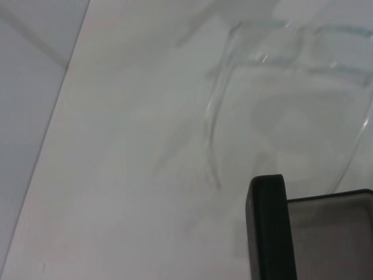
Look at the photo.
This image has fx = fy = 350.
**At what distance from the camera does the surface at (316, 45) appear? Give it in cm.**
About 34.4cm from the camera.

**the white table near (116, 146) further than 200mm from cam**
yep

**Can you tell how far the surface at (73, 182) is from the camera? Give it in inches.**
Approximately 16.8in.

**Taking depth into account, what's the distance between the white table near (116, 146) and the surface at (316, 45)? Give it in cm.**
About 23.9cm apart.

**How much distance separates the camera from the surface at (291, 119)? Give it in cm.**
That's 32.5cm.

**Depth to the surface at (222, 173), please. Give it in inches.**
It's about 13.2in away.

